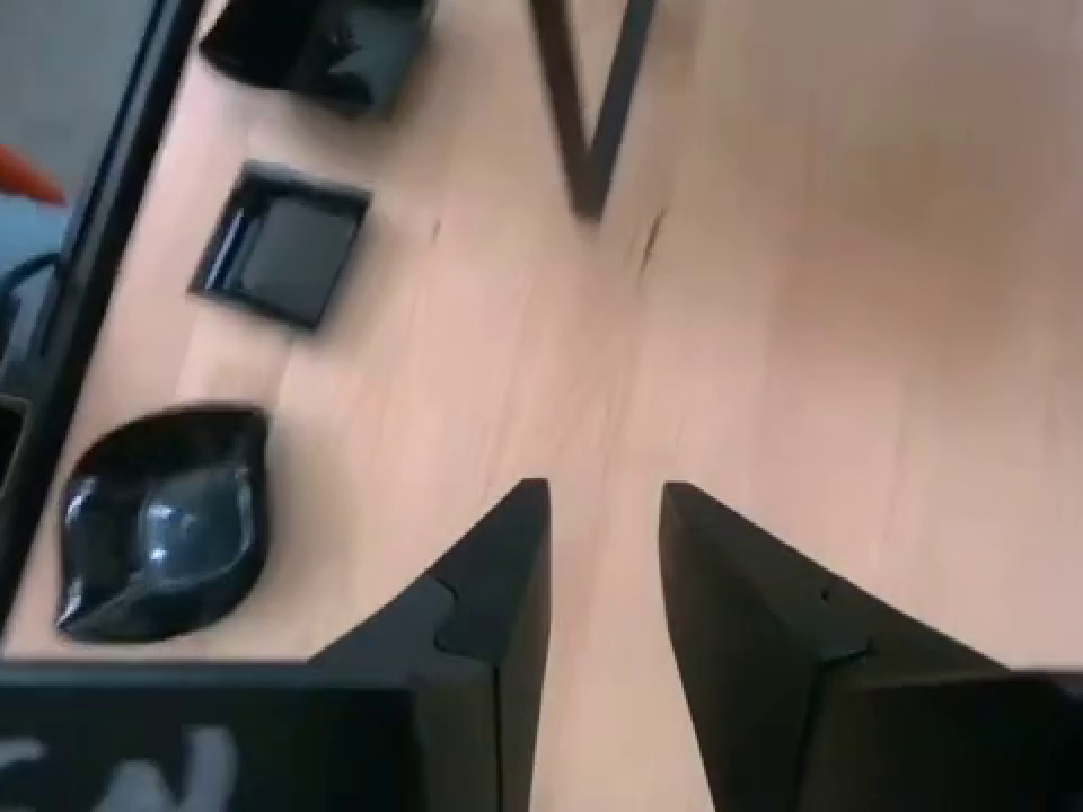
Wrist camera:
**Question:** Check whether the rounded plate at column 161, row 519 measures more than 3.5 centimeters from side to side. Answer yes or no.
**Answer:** yes

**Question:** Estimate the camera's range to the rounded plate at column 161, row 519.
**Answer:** 0.287 meters

